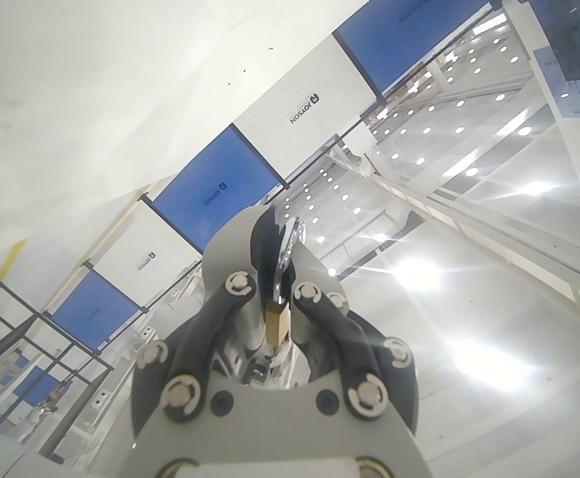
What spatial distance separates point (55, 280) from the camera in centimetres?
318.5

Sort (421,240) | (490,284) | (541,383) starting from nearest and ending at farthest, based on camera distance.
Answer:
(541,383) → (490,284) → (421,240)

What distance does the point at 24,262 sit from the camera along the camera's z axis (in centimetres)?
193.8

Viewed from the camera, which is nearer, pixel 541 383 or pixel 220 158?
pixel 220 158

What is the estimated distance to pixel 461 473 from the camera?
194.11 inches

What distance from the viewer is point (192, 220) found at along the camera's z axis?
10.878ft

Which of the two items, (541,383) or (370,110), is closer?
(370,110)

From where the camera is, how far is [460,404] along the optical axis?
5.586 metres

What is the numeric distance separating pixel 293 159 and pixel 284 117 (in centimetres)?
48.4

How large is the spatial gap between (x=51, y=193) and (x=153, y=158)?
0.165 m

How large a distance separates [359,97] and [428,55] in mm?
856

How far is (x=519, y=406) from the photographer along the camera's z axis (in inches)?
185.64

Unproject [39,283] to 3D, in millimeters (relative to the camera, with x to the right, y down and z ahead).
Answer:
(-2945, 524, 2687)

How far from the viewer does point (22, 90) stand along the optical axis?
0.318 feet

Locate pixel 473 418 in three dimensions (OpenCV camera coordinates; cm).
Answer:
(402.8, 394.0, 526.5)

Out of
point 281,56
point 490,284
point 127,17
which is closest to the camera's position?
point 127,17

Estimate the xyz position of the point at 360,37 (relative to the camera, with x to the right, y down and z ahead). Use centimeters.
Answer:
(73.7, -209.4, 246.0)

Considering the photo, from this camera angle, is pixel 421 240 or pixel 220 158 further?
pixel 421 240

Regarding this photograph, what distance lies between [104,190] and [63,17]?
0.252m

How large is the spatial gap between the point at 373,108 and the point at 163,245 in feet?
10.672

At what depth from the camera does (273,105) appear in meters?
2.740

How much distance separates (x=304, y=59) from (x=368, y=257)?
23.546ft

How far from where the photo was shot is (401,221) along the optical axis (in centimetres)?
825.9
